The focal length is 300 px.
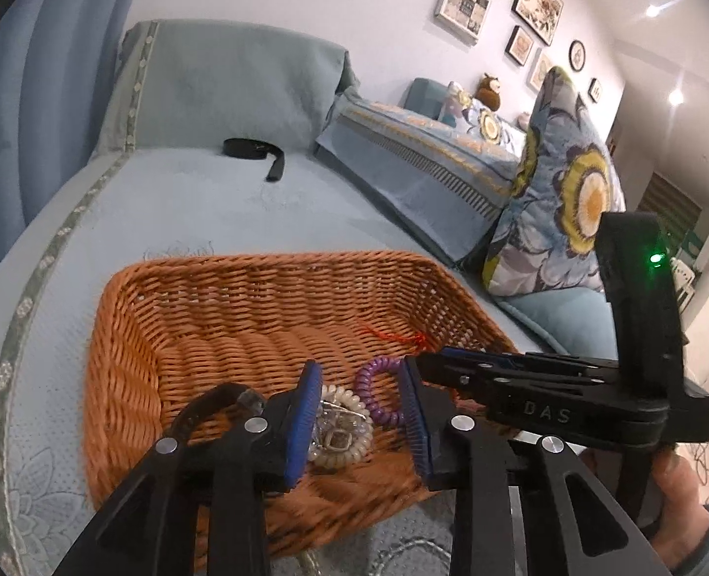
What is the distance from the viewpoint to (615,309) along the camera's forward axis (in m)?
0.118

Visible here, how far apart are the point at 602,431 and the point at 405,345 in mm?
194

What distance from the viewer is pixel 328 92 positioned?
2.910ft

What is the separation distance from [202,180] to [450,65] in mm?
1330

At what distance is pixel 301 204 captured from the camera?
20.52 inches

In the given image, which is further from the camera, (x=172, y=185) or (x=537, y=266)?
(x=172, y=185)

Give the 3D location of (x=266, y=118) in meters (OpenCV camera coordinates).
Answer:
(-0.283, -0.541, 0.828)

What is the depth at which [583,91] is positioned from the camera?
0.968 feet

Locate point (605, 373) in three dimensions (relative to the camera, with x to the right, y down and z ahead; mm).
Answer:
(141, 48, 121)

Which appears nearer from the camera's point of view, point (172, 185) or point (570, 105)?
point (570, 105)

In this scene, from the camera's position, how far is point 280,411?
0.088 metres

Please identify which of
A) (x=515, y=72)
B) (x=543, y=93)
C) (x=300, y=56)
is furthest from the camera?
(x=515, y=72)

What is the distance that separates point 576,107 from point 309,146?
83.1 cm

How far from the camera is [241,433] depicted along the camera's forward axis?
0.073 m

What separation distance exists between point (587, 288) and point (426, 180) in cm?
38.9

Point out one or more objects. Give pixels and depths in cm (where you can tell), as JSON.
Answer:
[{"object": "black strap", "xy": [255, 152], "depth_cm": 76.3}, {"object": "purple coil bracelet", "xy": [366, 390]}, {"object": "red cord", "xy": [392, 336]}, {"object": "black band", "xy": [206, 405]}, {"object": "brown wicker basket", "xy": [245, 312], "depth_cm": 22.6}]

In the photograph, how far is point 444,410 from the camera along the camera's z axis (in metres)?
0.086

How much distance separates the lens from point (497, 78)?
1249 mm
